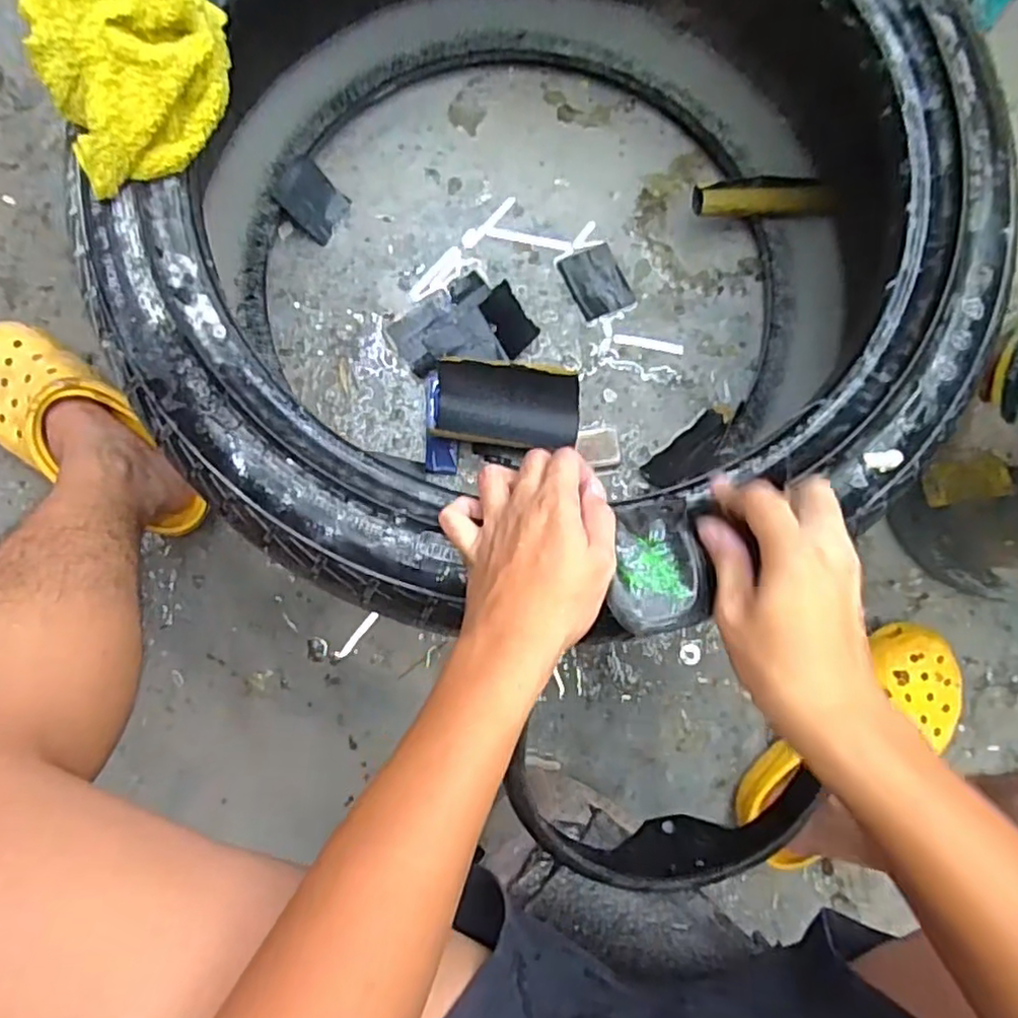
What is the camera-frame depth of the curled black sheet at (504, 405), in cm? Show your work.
Edge pixels: (431, 395), (579, 414)
Physical span parallel to the image plane ≈ 14.4 cm
Span in the image = √((579 - 431)² + (414 - 395)²) = 149 px
Focal length ≈ 670 px
Distance from the camera = focal length · physical span / span in the image = 670 · 14.4 / 149 = 64.8 cm
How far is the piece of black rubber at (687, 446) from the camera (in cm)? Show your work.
Edge pixels: (646, 482), (729, 411)
Physical span parallel to the image plane ≈ 10.8 cm
Span in the image = √((729 - 646)² + (482 - 411)²) = 109 px
Distance from the camera = focal length · physical span / span in the image = 670 · 10.8 / 109 = 66.4 cm
